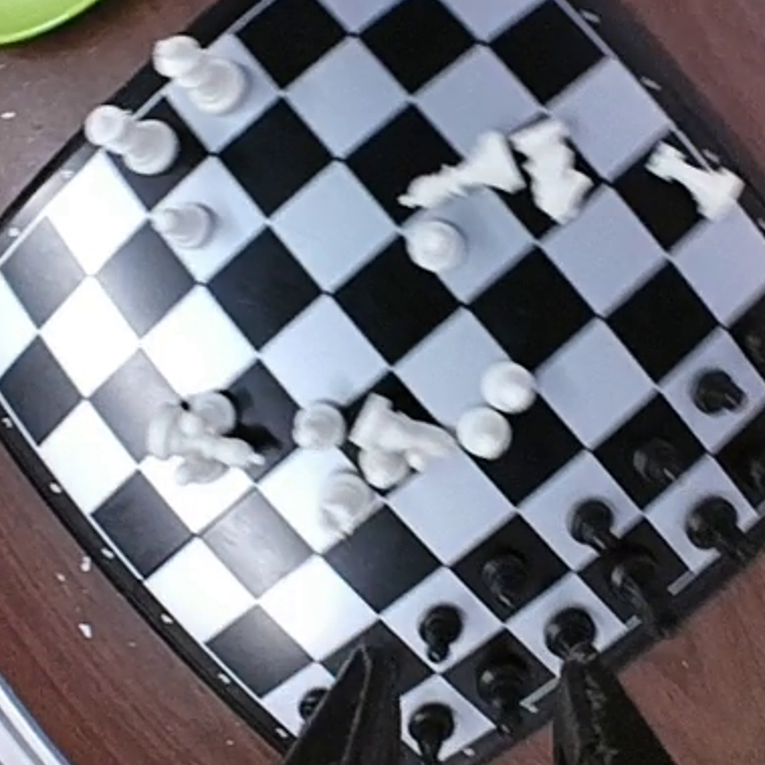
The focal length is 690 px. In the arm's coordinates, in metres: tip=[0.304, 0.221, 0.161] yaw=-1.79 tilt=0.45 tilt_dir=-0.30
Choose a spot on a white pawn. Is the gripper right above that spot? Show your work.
White pawn: at (144, 142)
Going straight down, the gripper lands at: (462, 484)
Offset right in the picture ≈ -0.105 m
Offset up in the picture ≈ 0.116 m
Picture right, in the arm's axes = (cos(yaw), sin(yaw)) = (cos(-1.79), sin(-1.79)) = (-0.217, -0.976)
Picture up, in the arm's axes = (-sin(yaw), cos(yaw)) = (0.976, -0.217)
Move = offset right · picture right + offset up · picture up = -0.105 · (-0.217, -0.976) + 0.116 · (0.976, -0.217) = (0.136, 0.077) m
Target = tip + move = (0.304, 0.221) + (0.136, 0.077) = (0.440, 0.298) m
Distance to move = √(0.136² + 0.077²) = 0.156 m
Lined up (within 0.02 m)? 0.156 ≥ 0.02, so no
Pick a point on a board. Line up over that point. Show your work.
Board: at (422, 25)
Going straight down, the gripper lands at: (462, 484)
Offset right in the picture ≈ -0.011 m
Offset up in the picture ≈ 0.155 m
Picture right, in the arm's axes = (cos(yaw), sin(yaw)) = (cos(-1.79), sin(-1.79)) = (-0.217, -0.976)
Picture up, in the arm's axes = (-sin(yaw), cos(yaw)) = (0.976, -0.217)
Move = offset right · picture right + offset up · picture up = -0.011 · (-0.217, -0.976) + 0.155 · (0.976, -0.217) = (0.154, -0.023) m
Target = tip + move = (0.304, 0.221) + (0.154, -0.023) = (0.458, 0.198) m
Distance to move = √(0.154² + (-0.023)²) = 0.156 m
Lined up before the move (within 0.02 m)? 0.156 ≥ 0.02, so no
